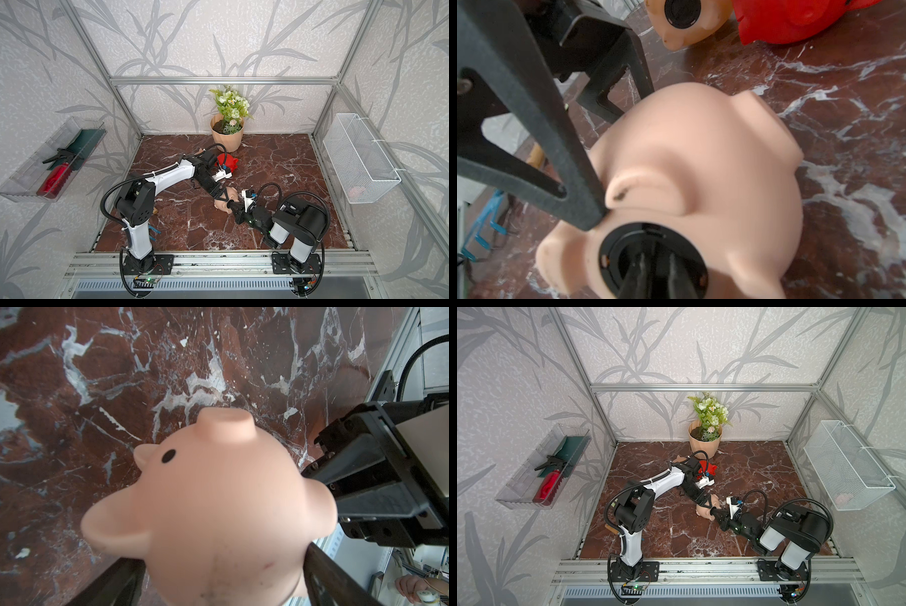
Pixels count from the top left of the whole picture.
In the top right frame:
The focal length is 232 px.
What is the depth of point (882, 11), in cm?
18.4
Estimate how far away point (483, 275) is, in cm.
30.9
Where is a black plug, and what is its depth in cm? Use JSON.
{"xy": [611, 256], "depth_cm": 9.4}
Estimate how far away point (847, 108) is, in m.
0.155
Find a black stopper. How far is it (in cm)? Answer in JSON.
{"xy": [682, 7], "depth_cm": 28.1}
